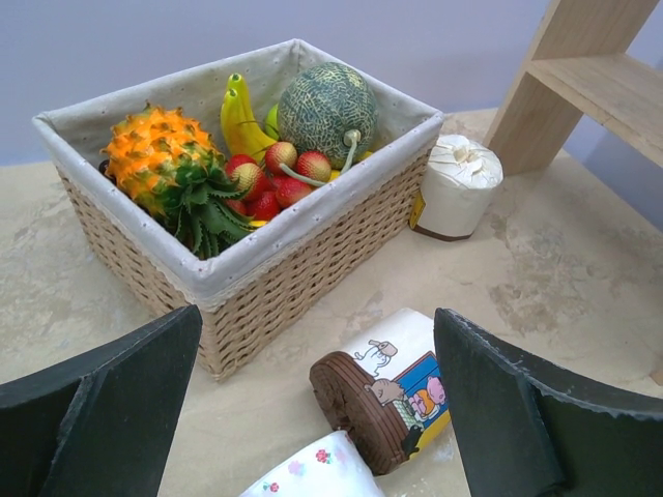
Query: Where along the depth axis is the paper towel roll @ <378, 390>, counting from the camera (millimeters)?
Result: 321 mm.
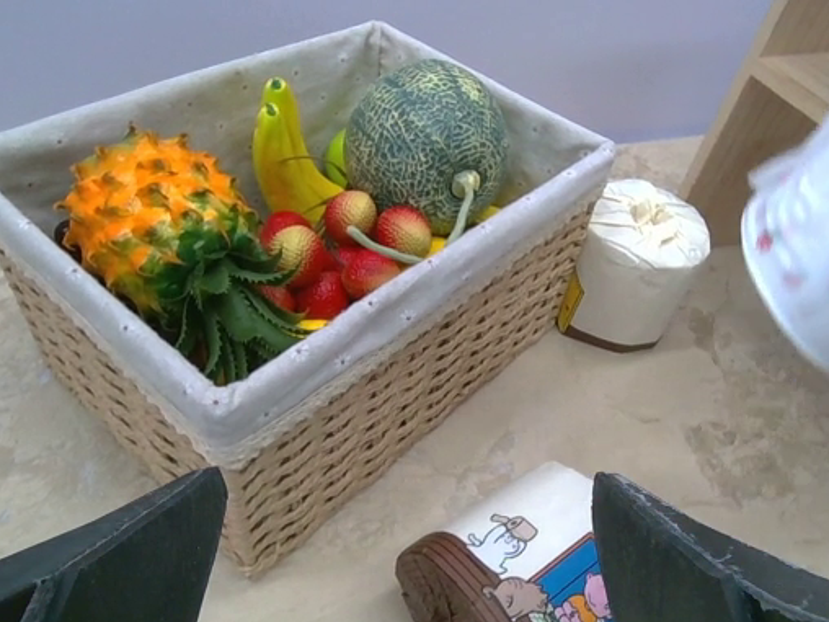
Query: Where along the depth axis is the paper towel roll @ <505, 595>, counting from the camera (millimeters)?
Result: 314 mm.
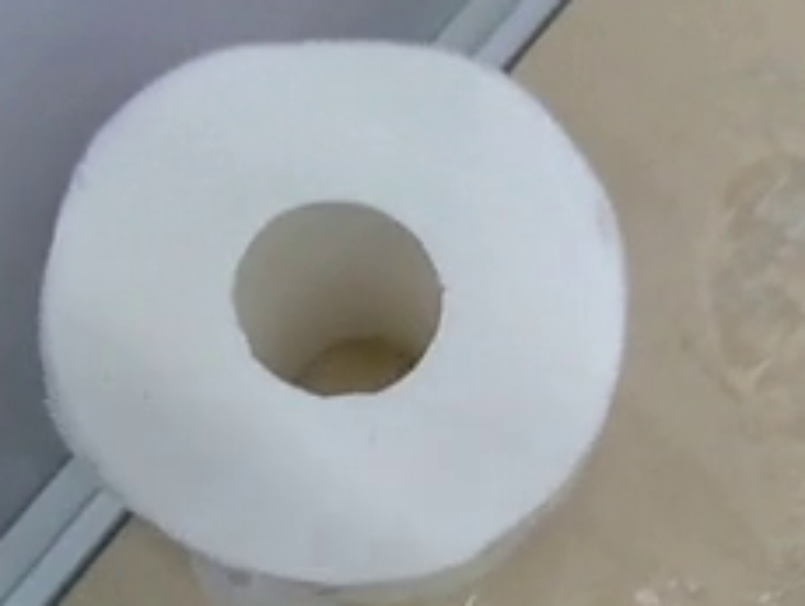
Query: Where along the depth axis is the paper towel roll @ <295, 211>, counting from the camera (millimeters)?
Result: 258 mm.
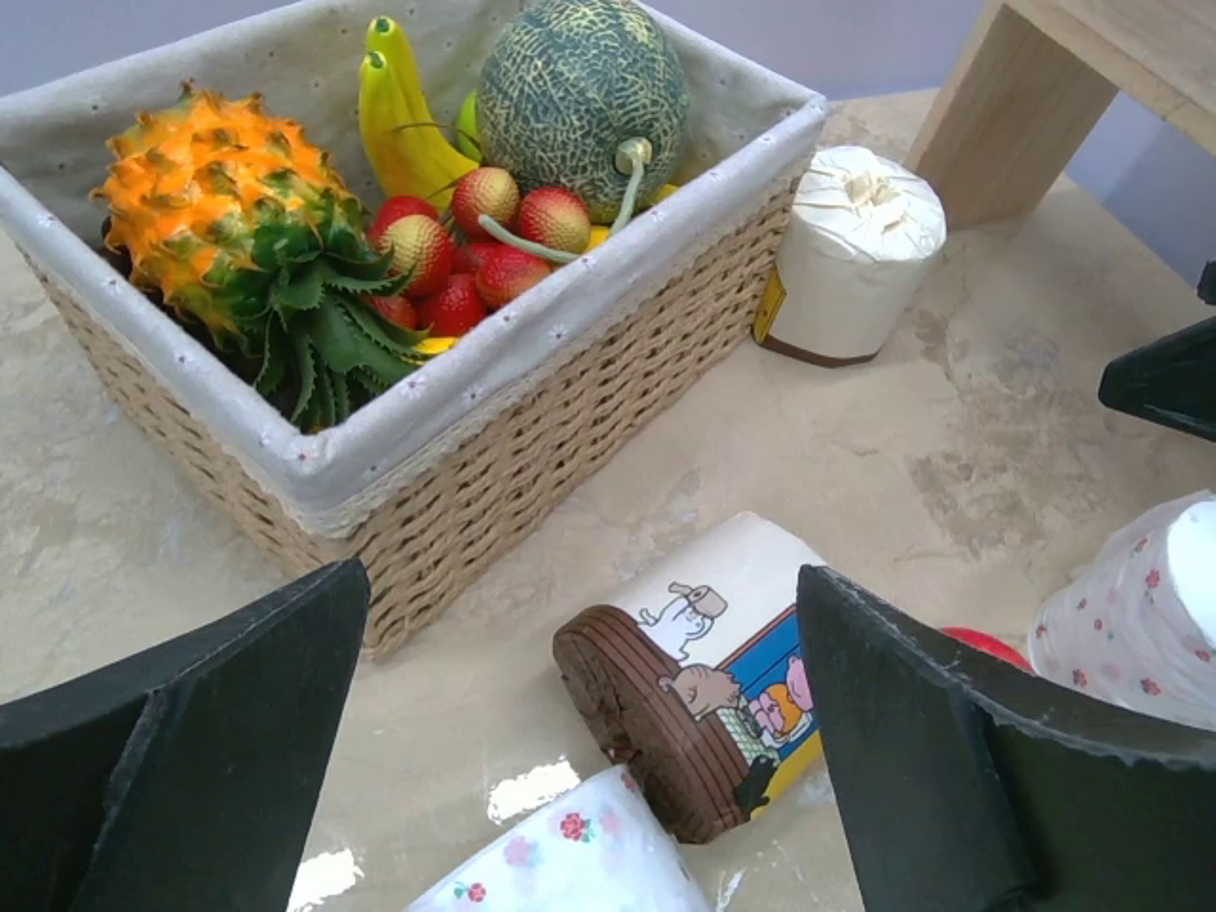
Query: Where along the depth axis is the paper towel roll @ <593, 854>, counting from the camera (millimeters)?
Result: 257 mm.
